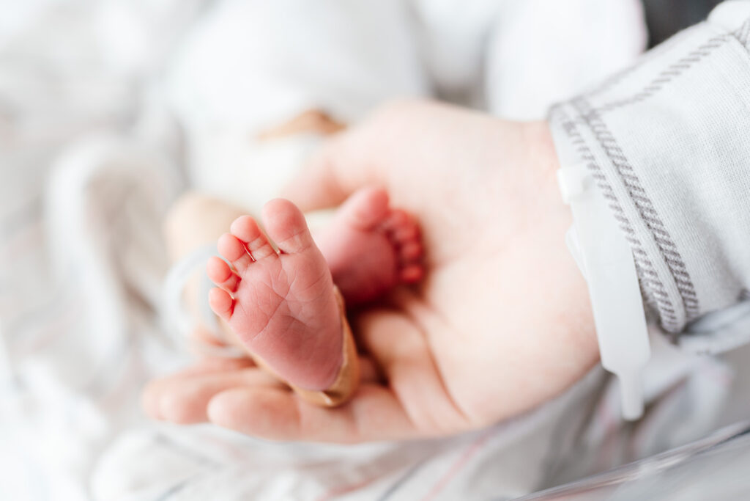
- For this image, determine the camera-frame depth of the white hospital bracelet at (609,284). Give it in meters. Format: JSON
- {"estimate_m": 0.202}
